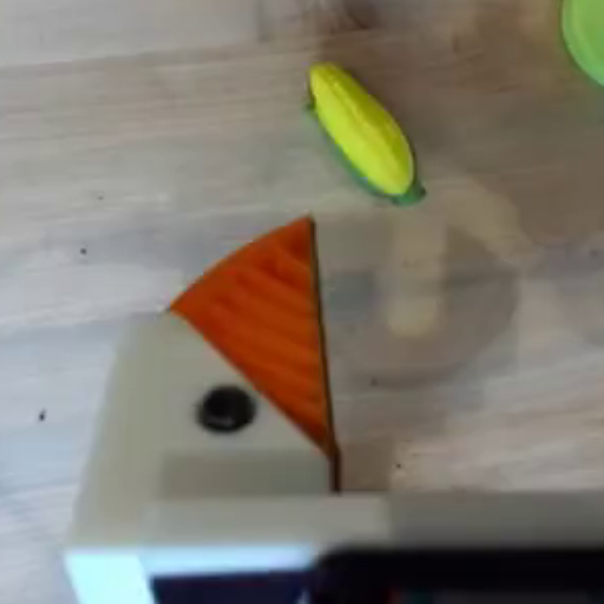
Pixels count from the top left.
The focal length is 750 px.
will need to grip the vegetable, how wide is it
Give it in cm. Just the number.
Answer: 3.5
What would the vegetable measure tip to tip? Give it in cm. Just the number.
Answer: 9.4
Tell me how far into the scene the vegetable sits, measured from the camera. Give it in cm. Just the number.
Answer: 39.8
